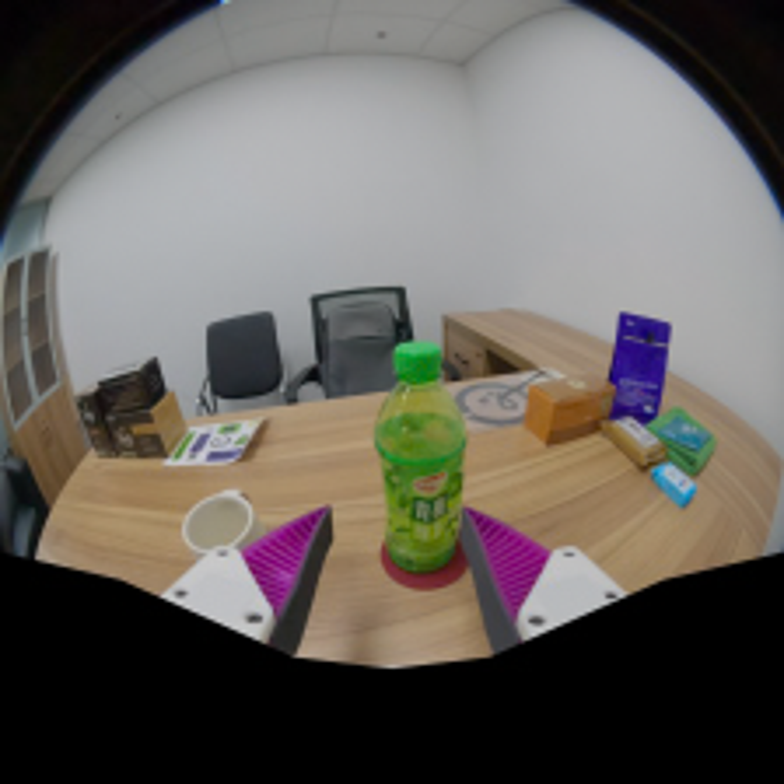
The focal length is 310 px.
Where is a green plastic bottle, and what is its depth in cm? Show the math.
Location: (421, 460)
Endpoints: (379, 458), (463, 458)
Size in the image = 463 - 379 = 84 px
Actual size ~ 5.3 cm
Distance = focal length * actual size / size in the image = 310 * 5.3 / 84 = 19.6 cm
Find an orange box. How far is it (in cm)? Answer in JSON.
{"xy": [568, 411], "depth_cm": 39.6}
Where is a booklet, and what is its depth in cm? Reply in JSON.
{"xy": [215, 442], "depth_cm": 47.4}
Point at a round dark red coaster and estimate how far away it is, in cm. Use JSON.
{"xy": [425, 579], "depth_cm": 23.9}
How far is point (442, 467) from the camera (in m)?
0.184
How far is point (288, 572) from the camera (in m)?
0.090
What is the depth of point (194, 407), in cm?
159.5
